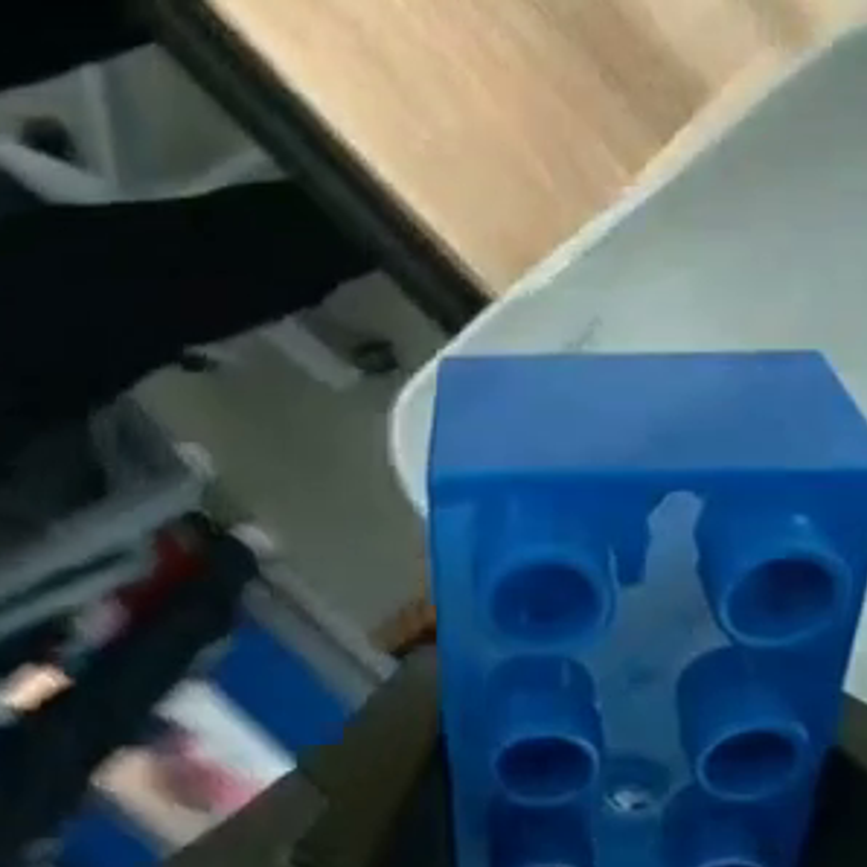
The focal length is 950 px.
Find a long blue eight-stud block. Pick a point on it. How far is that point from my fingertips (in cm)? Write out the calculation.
Where the fingertips would meet: pixel (615, 694), depth ≈ 10.9 cm
Long blue eight-stud block: pixel (650, 731), depth ≈ 7.8 cm
Ahead = object depth - fingertip depth = 7.8 - 10.9 = -3.1 cm
Right of the fingertips ≈ 0.0 cm
Down from the fingertips ≈ -0.2 cm
Distance = sqrt(ahead^2 + right^2 + down^2) = sqrt((-3.1)^2 + 0.0^2 + (-0.2)^2) = 3.1 cm
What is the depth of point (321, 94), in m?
0.24
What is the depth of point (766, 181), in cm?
19.6
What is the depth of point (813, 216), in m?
0.20
